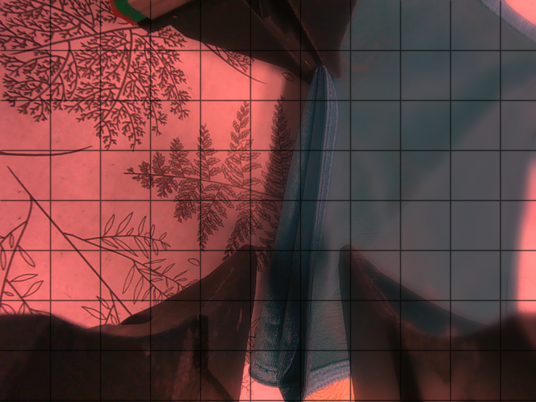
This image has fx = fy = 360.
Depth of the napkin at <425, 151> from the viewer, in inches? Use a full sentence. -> The napkin at <425, 151> sits 8.1 inches from the camera.
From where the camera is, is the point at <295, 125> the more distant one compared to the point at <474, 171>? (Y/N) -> N
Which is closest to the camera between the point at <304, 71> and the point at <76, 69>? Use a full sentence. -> When the point at <304, 71> and the point at <76, 69> are compared by distance to the camera, the closer is the point at <76, 69>.
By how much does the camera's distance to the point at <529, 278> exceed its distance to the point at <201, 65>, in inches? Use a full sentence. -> The depth gap between the point at <201, 65> and the farther point at <529, 278> is 6.4 inches.
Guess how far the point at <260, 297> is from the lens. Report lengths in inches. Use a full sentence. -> The camera sees the point at <260, 297> at a depth of 6.3 inches.
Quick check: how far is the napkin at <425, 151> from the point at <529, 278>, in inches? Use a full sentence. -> The estimated distance from the point at <529, 278> to the napkin at <425, 151> is 7.8 inches.
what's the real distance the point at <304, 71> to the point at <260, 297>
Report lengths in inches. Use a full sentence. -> The direct distance between the point at <304, 71> and the point at <260, 297> works out to 3.8 inches.
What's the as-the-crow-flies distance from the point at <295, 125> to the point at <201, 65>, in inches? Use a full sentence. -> The straight-line distance between the point at <295, 125> and the point at <201, 65> is 1.9 inches.
